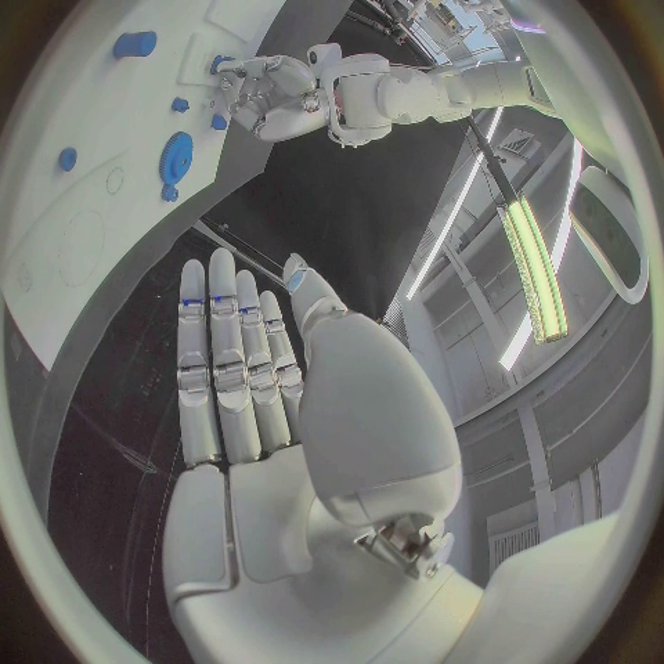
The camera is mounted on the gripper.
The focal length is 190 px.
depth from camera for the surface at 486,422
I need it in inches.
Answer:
I'd say 53.8 in.
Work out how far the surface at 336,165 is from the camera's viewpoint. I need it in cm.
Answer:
Depth: 97.7 cm.
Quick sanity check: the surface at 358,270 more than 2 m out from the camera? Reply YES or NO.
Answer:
NO
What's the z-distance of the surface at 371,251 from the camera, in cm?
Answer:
Its depth is about 122.6 cm.
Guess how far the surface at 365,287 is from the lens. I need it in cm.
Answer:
132.1 cm, roughly.
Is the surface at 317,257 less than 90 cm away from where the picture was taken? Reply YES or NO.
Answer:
NO
